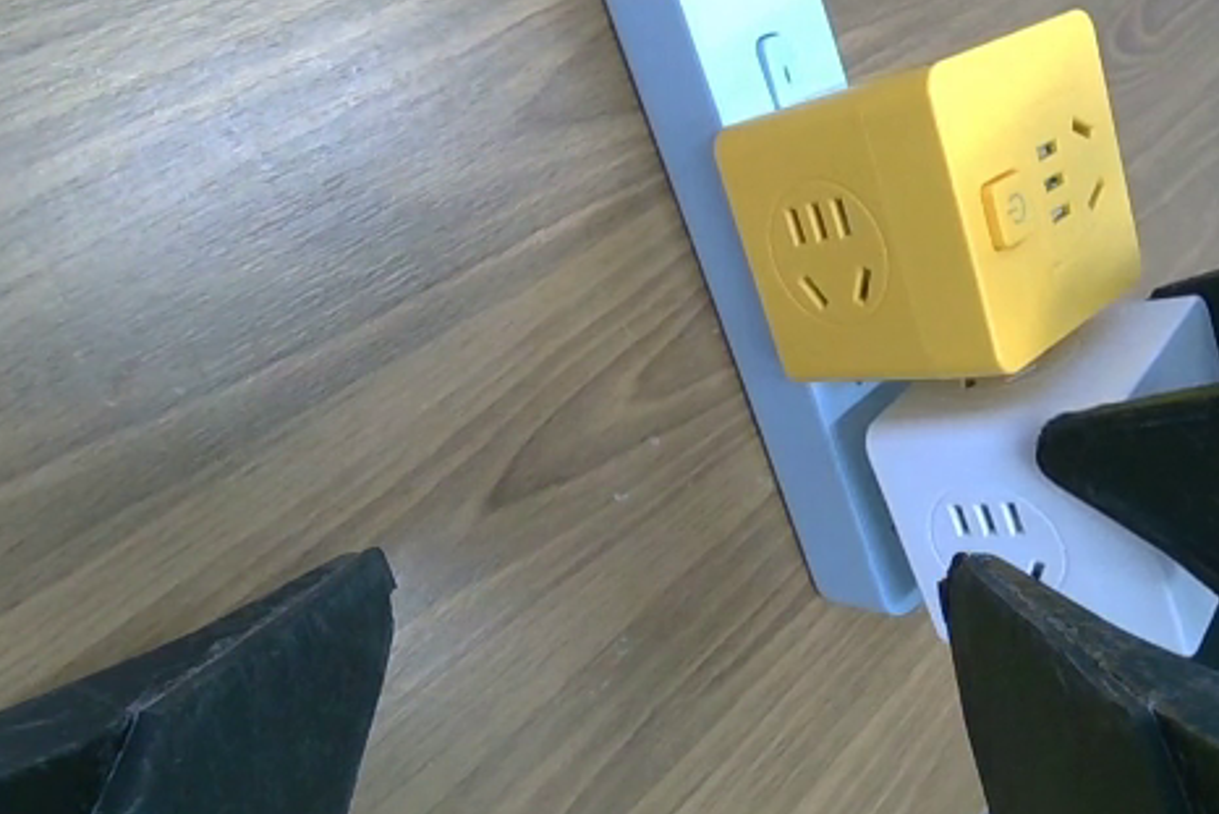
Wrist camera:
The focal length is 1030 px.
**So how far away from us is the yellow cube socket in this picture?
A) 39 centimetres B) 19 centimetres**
B

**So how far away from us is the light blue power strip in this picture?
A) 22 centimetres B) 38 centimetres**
A

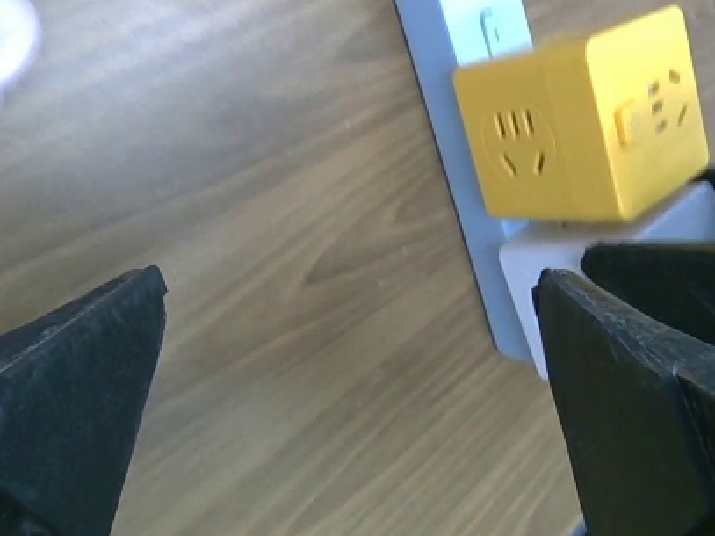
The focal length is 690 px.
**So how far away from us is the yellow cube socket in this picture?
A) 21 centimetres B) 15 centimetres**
A

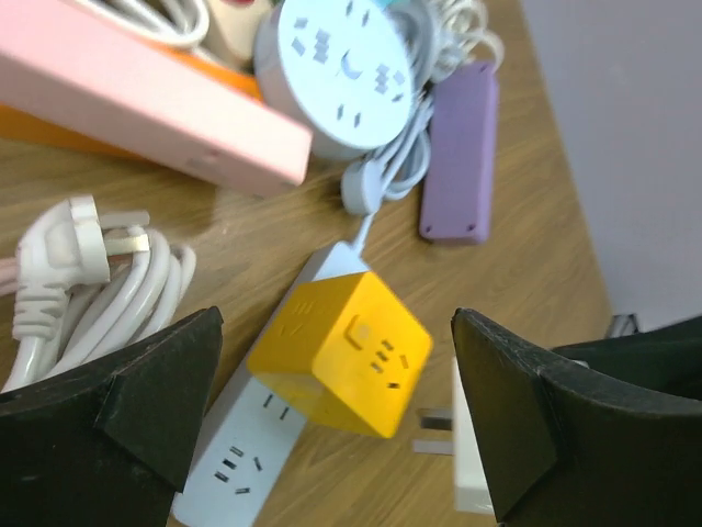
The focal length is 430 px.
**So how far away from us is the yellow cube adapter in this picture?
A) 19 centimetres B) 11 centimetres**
A

